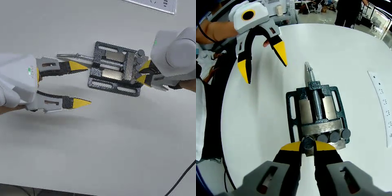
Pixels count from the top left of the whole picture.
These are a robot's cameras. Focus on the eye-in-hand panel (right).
**Question:** What's the range from the camera to the end stopper at pixel (307, 143) (cm)?
**Answer:** 12 cm

**Question:** How much distance separates the camera from the point at (370, 151) (cm)?
**Answer:** 13 cm

**Question:** What's the 3D distance the point at (269, 119) to the end stopper at pixel (307, 143) (cm)?
**Answer:** 12 cm

**Question:** I'm trying to figure out if the point at (279, 126) or the point at (329, 132) is closer to the camera. Which?
**Answer:** the point at (329, 132)

**Question:** What's the camera's distance to the point at (247, 117) (cm)?
**Answer:** 22 cm

**Question:** Could you work out the distance between the point at (329, 132) and the point at (279, 126) (cm)?
**Answer:** 12 cm

**Question:** distance from camera to the point at (269, 119) (cm)?
**Answer:** 21 cm

**Question:** how far the point at (303, 118) from the point at (247, 117)
Give it in cm.
**Answer:** 16 cm

